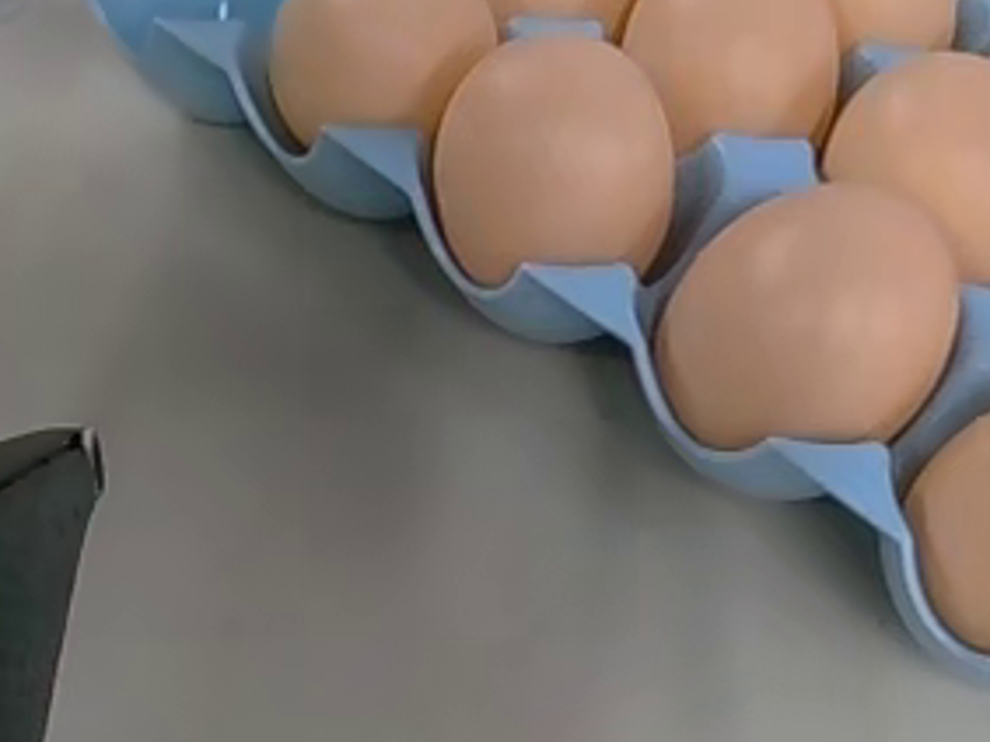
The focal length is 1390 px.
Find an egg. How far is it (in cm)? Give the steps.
Location: (802, 327)
Edges: (657, 321), (955, 310)
Apparent span = √((955 − 657)² + (321 − 310)²) = 298 px
Physical span ≈ 4.5 cm
Depth = focal length × physical span / apparent span = 1390 × 4.5 / 298 = 21.0 cm
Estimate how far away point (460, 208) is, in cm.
22.7
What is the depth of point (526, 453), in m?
0.237
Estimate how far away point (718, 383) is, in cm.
20.7
